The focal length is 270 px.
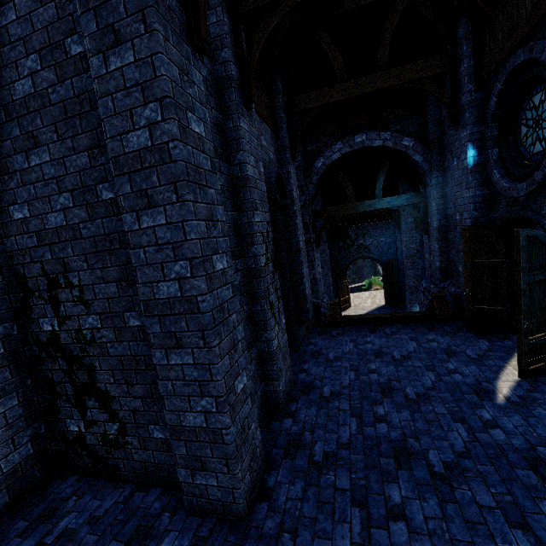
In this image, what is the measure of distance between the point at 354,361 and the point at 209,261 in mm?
4824

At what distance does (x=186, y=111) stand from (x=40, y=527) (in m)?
5.23

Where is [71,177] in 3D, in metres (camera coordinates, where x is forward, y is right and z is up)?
(3.28, -2.43, 1.14)

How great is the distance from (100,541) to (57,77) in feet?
17.4

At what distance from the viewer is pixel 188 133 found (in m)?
2.74

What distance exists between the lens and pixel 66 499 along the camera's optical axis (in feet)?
12.3

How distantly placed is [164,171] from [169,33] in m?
1.30

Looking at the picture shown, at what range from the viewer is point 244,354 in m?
3.51

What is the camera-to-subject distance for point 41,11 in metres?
3.01

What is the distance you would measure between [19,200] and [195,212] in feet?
8.83

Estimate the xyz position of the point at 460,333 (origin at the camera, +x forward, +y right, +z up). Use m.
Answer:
(7.00, 4.80, -1.54)

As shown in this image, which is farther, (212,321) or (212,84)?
(212,84)

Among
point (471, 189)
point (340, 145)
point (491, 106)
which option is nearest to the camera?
point (491, 106)

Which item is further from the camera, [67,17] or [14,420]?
[14,420]

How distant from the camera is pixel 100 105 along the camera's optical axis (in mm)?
2686

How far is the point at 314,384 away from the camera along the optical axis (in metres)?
5.64

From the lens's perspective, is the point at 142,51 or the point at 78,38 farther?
the point at 78,38

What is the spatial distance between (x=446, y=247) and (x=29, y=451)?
11848mm

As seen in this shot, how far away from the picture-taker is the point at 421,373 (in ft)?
18.0

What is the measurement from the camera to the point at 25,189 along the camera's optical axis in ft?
11.5

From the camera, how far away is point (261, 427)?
4582mm

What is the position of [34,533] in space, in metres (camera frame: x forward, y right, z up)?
(3.32, -2.90, -3.17)

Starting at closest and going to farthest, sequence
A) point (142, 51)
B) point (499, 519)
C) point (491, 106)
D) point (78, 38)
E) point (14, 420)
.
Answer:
point (142, 51)
point (499, 519)
point (78, 38)
point (14, 420)
point (491, 106)
